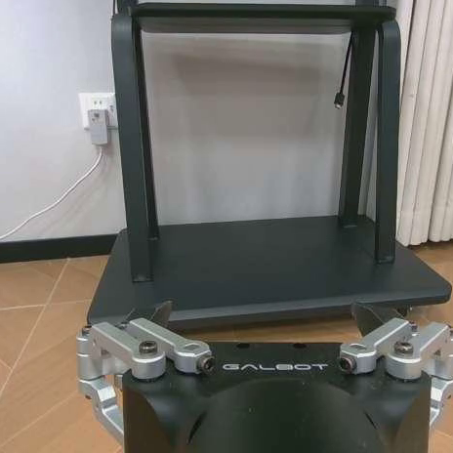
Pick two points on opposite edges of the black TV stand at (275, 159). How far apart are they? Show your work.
Actual size ≈ 55.4 cm
Edges: (268, 319), (282, 5)
Apparent size = sqrt((282 - 268)^2 + (319 - 5)^2) = 314 px
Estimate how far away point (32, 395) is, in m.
0.614
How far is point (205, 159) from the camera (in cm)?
104.1
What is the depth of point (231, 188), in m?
1.085
